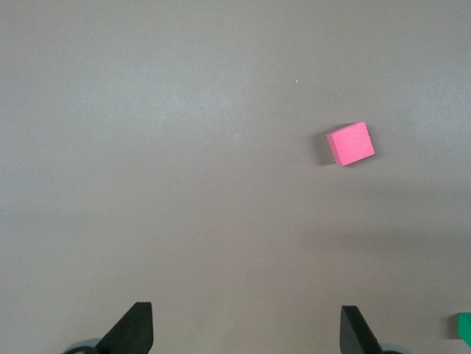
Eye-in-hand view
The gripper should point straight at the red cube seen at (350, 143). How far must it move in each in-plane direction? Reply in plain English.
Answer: The sideways and vertical offset from the gripper's axis to the red cube seen at (350, 143) is 6.0 inches to the right and 5.1 inches up.
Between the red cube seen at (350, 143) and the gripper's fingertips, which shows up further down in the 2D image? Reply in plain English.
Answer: In the 2D image, the gripper's fingertips appear further down.
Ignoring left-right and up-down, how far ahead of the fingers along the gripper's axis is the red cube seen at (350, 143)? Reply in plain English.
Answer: The gripper's remaining advance to be level with the red cube seen at (350, 143) is 15.7 inches.
